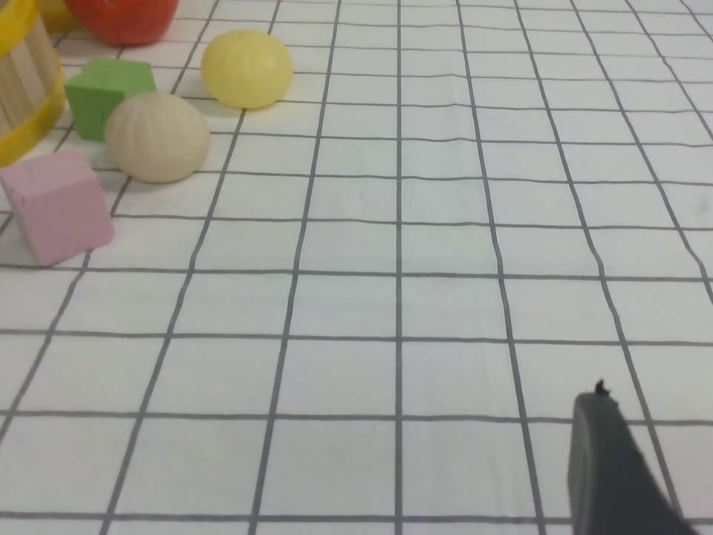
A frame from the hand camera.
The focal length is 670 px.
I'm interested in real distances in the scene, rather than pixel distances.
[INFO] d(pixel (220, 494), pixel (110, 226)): 15.1cm
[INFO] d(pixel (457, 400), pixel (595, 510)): 18.3cm
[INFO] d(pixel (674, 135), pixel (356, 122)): 19.4cm
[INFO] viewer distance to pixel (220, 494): 23.7cm
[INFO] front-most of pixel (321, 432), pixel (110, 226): Pixel (321, 432)
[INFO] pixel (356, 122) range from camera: 41.4cm
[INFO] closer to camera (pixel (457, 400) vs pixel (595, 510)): Pixel (595, 510)
